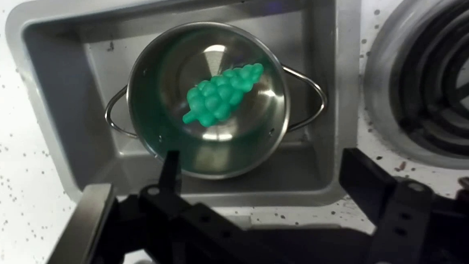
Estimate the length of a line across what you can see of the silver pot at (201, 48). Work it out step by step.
Actual size ≈ 12.7 cm
Edge pixels: (141, 53), (277, 145)
Apparent size = sqrt((277 - 141)^2 + (145 - 53)^2) = 164 px
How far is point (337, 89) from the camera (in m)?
0.205
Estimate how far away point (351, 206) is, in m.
0.240
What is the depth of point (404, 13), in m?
0.179
